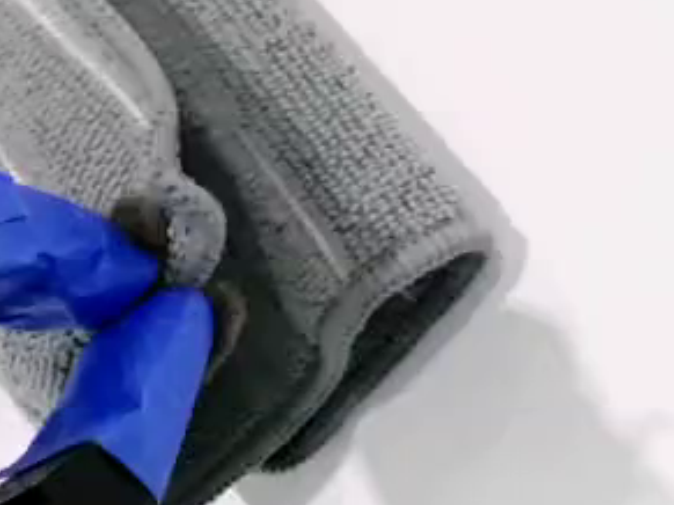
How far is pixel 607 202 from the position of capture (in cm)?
17.1

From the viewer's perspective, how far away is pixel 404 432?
0.636 ft

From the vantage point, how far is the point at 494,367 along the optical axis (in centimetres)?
18.4

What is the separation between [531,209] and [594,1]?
3.5cm

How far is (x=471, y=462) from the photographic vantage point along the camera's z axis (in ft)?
0.618

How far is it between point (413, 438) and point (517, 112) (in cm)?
6.2

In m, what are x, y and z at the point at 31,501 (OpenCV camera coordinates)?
(-0.027, 0.022, 0.093)

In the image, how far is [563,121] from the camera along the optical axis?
17.2 centimetres

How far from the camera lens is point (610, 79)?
6.59 inches

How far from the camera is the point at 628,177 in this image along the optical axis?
0.554 ft

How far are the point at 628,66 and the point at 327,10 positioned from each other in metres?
0.054

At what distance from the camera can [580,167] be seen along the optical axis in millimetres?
172

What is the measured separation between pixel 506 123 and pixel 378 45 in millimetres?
27

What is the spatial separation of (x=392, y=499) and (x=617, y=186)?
71mm

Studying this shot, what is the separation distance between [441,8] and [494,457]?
7.8cm

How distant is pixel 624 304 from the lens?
172mm

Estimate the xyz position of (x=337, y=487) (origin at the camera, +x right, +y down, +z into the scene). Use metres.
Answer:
(0.000, 0.044, 0.202)

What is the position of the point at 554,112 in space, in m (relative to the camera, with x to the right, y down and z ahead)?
(0.036, -0.023, 0.172)
